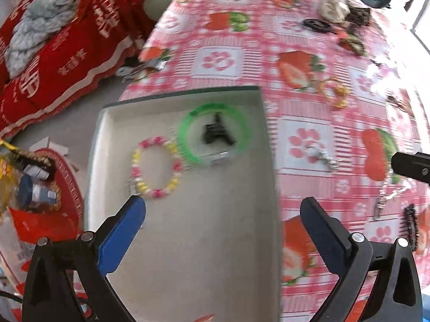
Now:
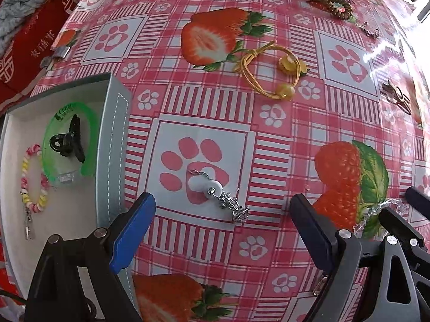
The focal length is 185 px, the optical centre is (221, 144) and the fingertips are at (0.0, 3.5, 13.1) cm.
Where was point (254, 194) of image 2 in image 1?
[338, 156]
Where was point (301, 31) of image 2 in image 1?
[340, 67]
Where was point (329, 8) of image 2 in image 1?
[352, 48]
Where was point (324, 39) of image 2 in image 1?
[352, 72]
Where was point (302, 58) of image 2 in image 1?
[344, 85]
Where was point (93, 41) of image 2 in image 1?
[197, 60]
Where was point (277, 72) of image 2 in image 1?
[335, 93]
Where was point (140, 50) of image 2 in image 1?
[250, 74]
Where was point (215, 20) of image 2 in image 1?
[294, 59]
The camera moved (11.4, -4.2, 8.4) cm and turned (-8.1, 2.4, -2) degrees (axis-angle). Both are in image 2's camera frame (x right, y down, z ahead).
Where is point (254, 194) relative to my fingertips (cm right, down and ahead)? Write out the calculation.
In image 1: (338, 156)
Lens distortion: too large to triangulate
Estimated depth ≈ 11.8 cm
Right of the camera = (x − centre x) × depth ÷ focal length = (254 − 221) × 11.8 ÷ 185 = 2.1 cm
Down from the camera = (y − centre y) × depth ÷ focal length = (194 − 144) × 11.8 ÷ 185 = 3.2 cm
Offset = (right, down, depth) − fingertips = (2.1, 3.2, 11.8) − (0.0, 3.5, 13.1) = (2.1, -0.3, -1.3) cm
Between the fingers? maybe
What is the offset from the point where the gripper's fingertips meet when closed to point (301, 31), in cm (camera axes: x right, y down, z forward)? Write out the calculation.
In image 1: (340, 67)
Lens distortion: too large to triangulate
Estimated depth ≈ 14.8 cm
Right of the camera ≈ 8.0 cm
Down from the camera ≈ -11.3 cm
Offset = (right, down, depth) − fingertips = (8.0, -11.3, 14.8) − (0.0, 3.5, 13.1) = (8.0, -14.8, 1.7) cm
Between the fingers? no
